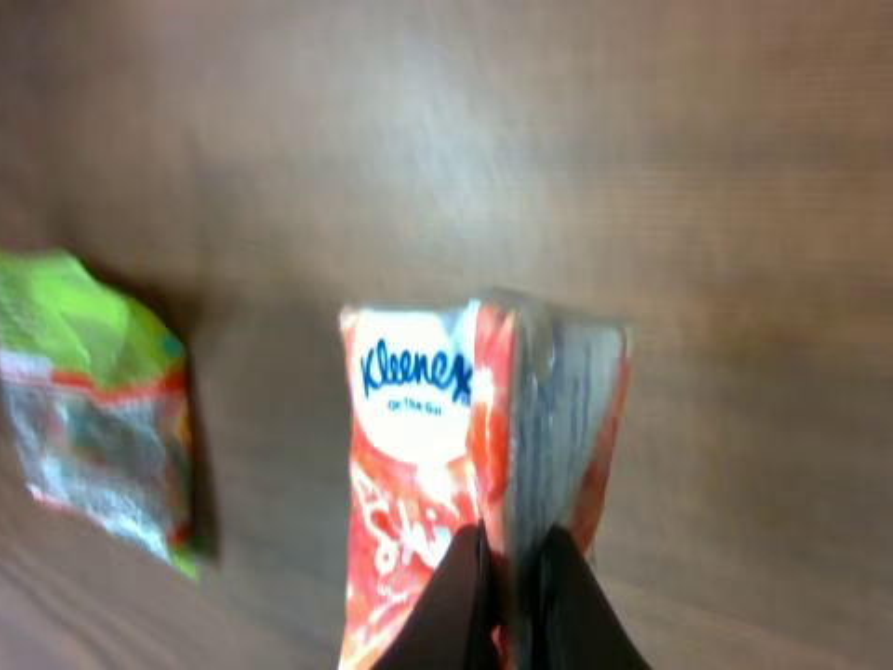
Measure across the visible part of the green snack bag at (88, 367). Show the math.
Actual span: about 14.8 cm
Opposite edges: (51, 253), (147, 549)
Apparent span = sqrt((147 - 51)^2 + (549 - 253)^2) = 311 px
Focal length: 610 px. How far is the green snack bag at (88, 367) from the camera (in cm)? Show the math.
Distance = focal length * actual span / apparent span = 610 * 14.8 / 311 = 29.0 cm
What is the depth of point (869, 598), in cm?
16.5
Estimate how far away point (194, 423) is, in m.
0.301
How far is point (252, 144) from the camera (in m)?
0.256
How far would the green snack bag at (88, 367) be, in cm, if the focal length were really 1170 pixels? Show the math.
Distance = focal length * actual span / apparent span = 1170 * 14.8 / 311 = 55.7 cm
